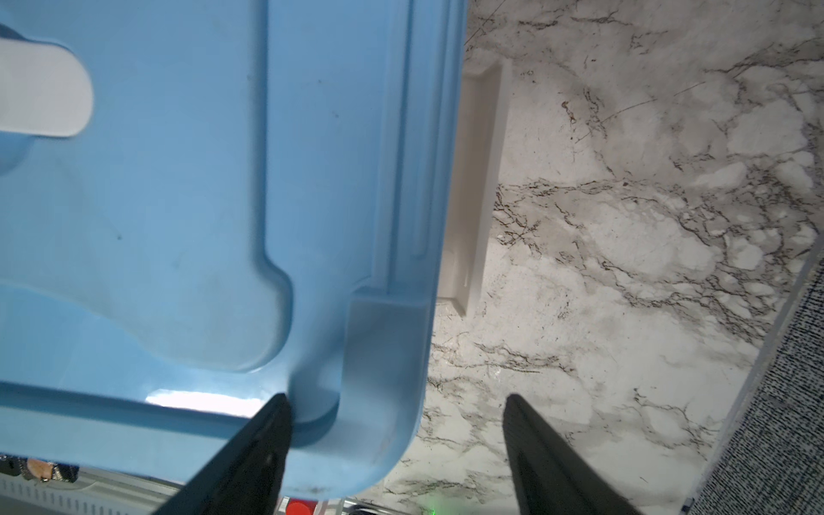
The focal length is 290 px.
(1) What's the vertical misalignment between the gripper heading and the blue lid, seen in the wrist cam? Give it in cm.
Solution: Up 5 cm.
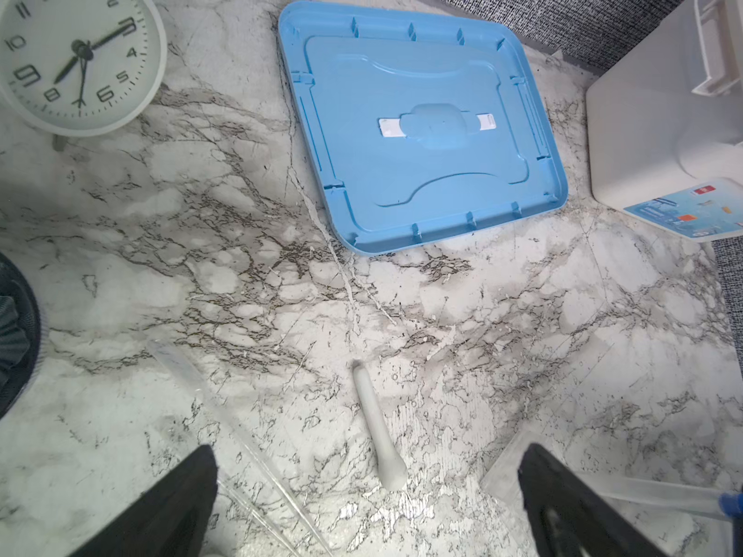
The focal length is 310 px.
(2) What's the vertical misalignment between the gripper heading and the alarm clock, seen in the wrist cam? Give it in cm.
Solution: Up 12 cm.
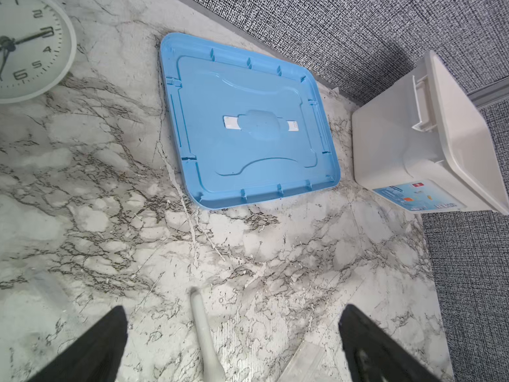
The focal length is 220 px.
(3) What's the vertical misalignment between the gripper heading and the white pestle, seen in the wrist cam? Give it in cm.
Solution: Down 18 cm.
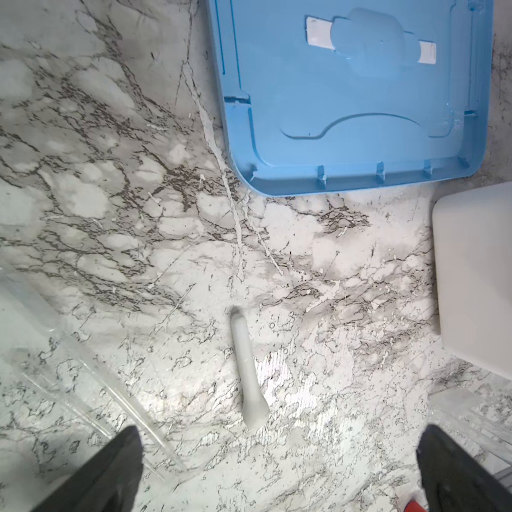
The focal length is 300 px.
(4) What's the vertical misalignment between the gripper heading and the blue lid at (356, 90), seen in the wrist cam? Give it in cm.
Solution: Up 11 cm.
